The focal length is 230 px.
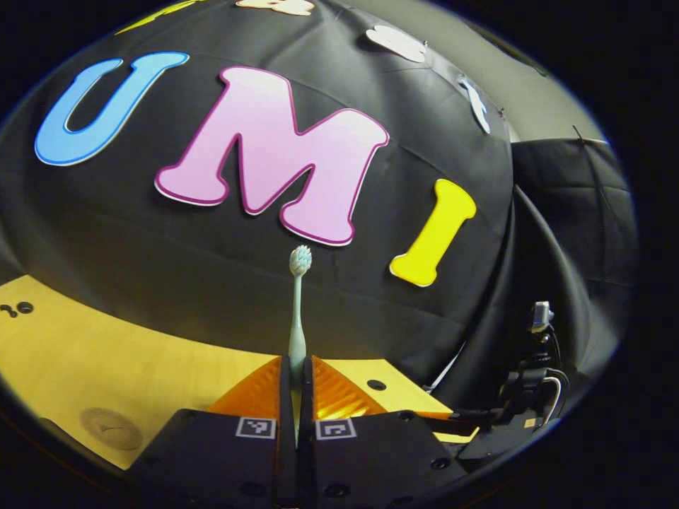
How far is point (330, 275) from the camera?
46.1 centimetres

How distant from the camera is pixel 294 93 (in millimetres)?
305

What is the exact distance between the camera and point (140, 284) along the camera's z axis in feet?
0.973

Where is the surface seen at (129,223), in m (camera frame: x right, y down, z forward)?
(-0.340, -0.065, 0.251)

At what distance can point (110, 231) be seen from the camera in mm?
236

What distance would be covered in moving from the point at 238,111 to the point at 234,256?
0.952 ft

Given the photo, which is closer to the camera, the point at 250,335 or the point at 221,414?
the point at 221,414

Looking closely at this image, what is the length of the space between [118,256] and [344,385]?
428 mm

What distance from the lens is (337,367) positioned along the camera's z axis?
20.79 inches

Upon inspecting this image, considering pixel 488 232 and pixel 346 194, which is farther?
pixel 488 232

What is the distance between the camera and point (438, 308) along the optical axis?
0.651 meters

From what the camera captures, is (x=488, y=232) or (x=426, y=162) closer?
(x=426, y=162)

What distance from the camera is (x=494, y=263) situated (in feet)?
2.388

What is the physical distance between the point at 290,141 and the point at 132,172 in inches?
10.74

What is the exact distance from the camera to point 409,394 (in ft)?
1.561

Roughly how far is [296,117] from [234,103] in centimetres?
11.1

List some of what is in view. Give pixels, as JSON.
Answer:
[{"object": "toothbrush", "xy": [297, 310]}]

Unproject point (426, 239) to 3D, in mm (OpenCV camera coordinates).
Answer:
(221, -44, 540)
